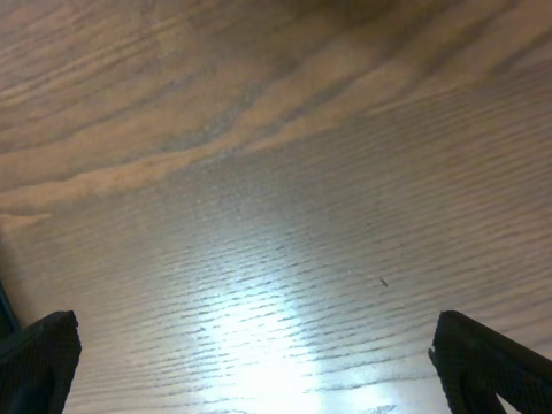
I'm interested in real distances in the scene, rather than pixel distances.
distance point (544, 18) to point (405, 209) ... 117 mm.
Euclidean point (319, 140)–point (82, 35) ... 159 mm.
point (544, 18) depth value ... 195 mm.
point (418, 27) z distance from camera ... 201 mm.
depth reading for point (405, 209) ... 220 mm.
